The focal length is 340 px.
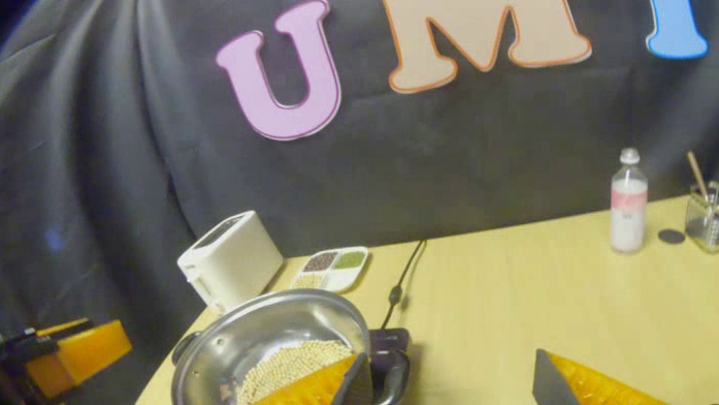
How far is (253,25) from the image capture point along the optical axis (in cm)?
56.1

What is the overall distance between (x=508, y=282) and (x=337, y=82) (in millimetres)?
499

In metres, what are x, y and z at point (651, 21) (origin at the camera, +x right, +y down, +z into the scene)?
(0.487, -0.407, 0.344)

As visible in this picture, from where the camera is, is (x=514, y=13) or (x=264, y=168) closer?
(x=514, y=13)

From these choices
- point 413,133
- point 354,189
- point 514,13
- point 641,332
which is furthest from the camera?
point 354,189

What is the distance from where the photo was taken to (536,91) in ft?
1.63

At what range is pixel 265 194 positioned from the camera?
738mm

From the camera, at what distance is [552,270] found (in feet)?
1.52

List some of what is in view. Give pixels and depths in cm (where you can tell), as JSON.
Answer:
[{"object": "small bottle", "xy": [626, 203], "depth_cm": 39.0}, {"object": "pot", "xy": [255, 337], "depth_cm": 38.2}, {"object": "glass cup", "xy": [712, 217]}, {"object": "yellow table", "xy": [616, 319], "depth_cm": 31.3}]

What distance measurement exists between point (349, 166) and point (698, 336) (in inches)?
26.36

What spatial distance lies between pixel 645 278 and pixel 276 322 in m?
0.53

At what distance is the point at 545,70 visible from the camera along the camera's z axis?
474 millimetres

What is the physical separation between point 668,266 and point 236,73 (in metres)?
0.90

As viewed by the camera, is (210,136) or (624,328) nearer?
(624,328)

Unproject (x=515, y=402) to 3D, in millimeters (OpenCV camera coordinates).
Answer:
(153, 248, 271)

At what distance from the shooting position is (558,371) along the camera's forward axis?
0.302 feet

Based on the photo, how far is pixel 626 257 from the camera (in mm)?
411

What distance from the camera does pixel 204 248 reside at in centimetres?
59.4
